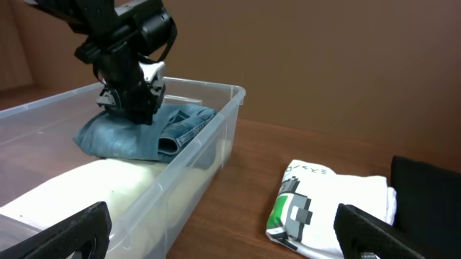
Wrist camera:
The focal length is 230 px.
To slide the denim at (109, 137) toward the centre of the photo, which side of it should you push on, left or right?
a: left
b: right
a

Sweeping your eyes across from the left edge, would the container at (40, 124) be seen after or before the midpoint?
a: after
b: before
b

